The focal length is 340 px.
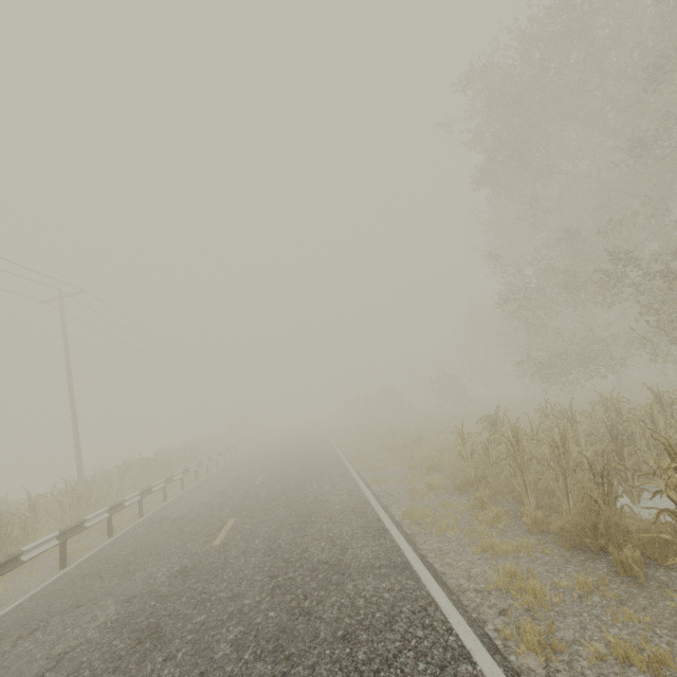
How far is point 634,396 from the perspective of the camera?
16.8 m

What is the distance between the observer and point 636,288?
10500 mm

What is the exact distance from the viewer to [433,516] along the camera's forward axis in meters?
7.07

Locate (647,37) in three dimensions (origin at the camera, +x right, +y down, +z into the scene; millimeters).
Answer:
(10590, -10301, 11586)

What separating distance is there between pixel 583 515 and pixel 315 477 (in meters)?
8.93

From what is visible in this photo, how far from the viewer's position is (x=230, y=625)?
4254 millimetres

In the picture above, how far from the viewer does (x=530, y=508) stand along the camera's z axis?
5.92 meters

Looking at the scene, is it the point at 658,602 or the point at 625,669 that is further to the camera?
the point at 658,602

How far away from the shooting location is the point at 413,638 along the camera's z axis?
141 inches

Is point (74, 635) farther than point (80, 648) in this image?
Yes

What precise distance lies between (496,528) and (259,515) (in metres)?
5.65

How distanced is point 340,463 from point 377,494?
5141 mm

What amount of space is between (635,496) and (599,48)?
13262 millimetres

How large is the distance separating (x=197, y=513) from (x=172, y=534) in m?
1.68

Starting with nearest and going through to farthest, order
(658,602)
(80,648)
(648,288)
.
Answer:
1. (658,602)
2. (80,648)
3. (648,288)

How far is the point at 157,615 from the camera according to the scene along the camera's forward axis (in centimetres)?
480

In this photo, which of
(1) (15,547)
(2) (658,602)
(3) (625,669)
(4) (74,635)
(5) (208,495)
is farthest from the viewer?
(5) (208,495)

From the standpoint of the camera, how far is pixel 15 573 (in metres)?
8.65

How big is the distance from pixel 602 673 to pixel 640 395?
19.7 metres

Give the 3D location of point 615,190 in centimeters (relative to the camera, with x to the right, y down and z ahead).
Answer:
(1209, -645, 1479)

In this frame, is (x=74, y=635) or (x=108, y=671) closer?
(x=108, y=671)

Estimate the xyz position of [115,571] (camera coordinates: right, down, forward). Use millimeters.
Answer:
(-4492, 4705, 6828)

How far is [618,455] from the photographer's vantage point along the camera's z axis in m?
6.78
